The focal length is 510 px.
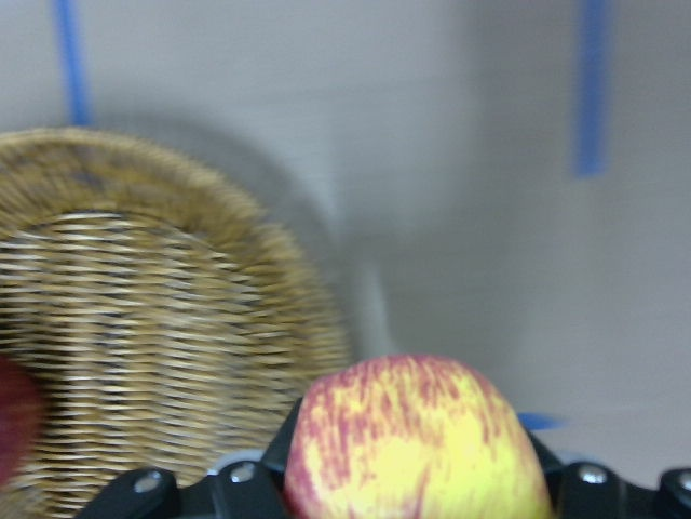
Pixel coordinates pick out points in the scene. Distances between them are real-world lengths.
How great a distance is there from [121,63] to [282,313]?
144mm

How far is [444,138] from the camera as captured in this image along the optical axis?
0.791 ft

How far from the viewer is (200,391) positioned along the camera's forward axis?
0.271 metres

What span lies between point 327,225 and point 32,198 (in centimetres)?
14.2

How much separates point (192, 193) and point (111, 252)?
0.221 feet

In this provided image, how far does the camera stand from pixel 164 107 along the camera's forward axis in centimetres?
24.7

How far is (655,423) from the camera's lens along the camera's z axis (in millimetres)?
263

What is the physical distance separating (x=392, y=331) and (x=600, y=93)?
15.1 cm

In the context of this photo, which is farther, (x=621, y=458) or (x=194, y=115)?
(x=621, y=458)

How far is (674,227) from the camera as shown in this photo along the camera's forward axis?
0.795 feet

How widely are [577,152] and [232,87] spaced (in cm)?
16.7

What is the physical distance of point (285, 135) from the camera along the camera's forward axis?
24.6 cm

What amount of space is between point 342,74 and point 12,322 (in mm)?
215

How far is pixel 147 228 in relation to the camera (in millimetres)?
251

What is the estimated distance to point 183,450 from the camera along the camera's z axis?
0.912ft

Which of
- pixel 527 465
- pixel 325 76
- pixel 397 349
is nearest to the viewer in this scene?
pixel 527 465

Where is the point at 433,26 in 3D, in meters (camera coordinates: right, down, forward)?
(0.036, -0.107, 0.232)

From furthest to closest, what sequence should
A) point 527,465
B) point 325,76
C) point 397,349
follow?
1. point 397,349
2. point 325,76
3. point 527,465

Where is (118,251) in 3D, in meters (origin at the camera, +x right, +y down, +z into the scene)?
(-0.121, -0.004, 0.258)

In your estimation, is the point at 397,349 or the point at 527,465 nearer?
the point at 527,465

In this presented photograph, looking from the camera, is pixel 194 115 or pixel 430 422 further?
pixel 194 115

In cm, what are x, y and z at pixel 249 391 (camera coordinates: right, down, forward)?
(-5.6, 7.1, 26.8)

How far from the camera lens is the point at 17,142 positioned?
22.0cm
